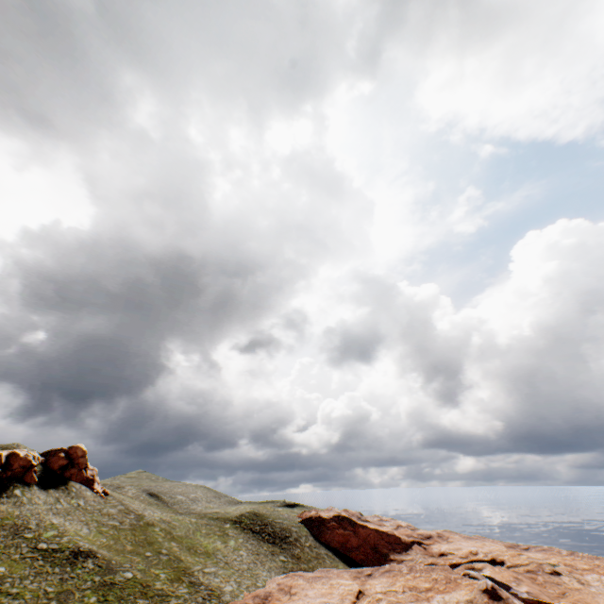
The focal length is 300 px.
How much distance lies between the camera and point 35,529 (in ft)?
146

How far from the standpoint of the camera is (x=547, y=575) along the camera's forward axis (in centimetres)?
5391

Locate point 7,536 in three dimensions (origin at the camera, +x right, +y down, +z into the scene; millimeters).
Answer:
(-40771, 32421, 41750)

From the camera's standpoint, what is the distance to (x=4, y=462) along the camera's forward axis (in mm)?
52156

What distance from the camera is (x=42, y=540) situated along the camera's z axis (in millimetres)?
43156

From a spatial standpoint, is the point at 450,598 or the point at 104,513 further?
the point at 104,513

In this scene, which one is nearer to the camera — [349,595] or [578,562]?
[349,595]

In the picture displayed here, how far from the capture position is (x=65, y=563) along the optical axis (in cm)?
4031

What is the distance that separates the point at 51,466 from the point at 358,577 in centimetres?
6188

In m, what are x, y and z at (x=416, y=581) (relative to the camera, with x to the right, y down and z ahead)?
(18.82, 45.92, 49.56)

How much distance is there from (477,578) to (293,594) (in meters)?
29.9

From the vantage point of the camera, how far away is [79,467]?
62.3 m

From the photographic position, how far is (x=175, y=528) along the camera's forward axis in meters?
58.5

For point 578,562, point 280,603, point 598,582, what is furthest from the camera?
point 578,562

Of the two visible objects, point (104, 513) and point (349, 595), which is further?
point (104, 513)

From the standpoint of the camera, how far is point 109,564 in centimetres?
4225

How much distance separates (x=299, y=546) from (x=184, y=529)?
75.7 feet

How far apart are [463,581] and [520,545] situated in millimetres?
43834

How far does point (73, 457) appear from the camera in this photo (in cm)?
6300

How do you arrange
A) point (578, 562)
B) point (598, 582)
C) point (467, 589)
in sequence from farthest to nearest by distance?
point (578, 562), point (598, 582), point (467, 589)

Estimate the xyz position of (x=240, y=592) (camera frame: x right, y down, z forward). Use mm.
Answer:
(-8898, 41771, 43469)

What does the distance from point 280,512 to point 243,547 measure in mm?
20353

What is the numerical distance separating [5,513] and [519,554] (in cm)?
9203
